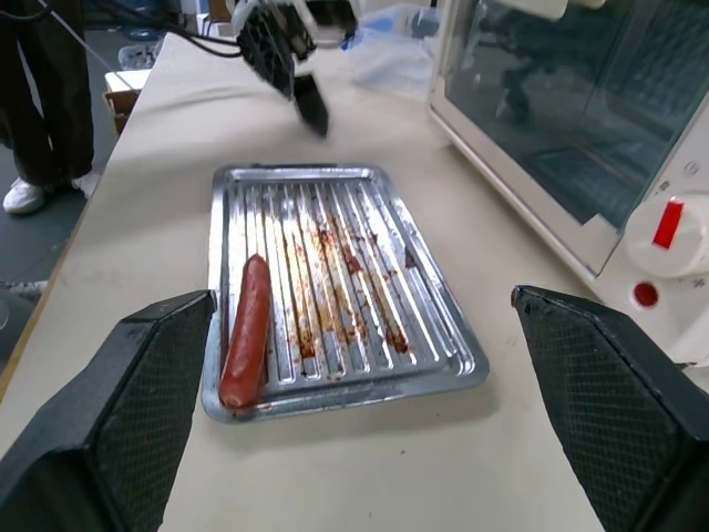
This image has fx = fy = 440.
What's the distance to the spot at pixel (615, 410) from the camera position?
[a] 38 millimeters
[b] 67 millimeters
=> [b]
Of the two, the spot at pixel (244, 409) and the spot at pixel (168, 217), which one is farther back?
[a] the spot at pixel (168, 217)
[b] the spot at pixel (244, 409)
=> [a]
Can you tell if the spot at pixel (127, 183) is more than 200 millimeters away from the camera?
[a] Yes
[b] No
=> [a]
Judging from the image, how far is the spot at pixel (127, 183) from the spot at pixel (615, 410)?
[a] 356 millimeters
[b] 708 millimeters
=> [a]
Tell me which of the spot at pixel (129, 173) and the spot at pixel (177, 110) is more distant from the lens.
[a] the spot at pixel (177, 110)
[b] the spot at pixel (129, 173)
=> [a]
